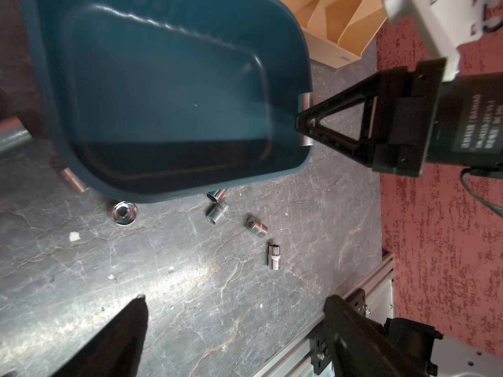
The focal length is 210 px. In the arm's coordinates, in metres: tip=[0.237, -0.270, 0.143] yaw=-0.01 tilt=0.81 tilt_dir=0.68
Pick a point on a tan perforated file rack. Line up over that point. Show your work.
Tan perforated file rack: pixel (336, 30)
Going straight down, the gripper lands at: (146, 246)
Gap right in the picture ≈ 0.261 m
Gap up in the picture ≈ 0.274 m
Picture right, in the arm's axes = (cos(yaw), sin(yaw)) = (cos(-0.01), sin(-0.01)) = (1.000, -0.010)
Picture up, in the arm's axes = (-sin(yaw), cos(yaw)) = (0.010, 1.000)
Move = gap right × picture right + gap up × picture up = 0.261 × (1.000, -0.010) + 0.274 × (0.010, 1.000) = (0.264, 0.271) m
Goal = tip + move = (0.237, -0.270) + (0.264, 0.271) = (0.501, 0.001) m
Distance to move = √(0.264² + 0.271²) = 0.378 m
Lined up before the move (within 0.02 m)? 0.378 ≥ 0.02, so no
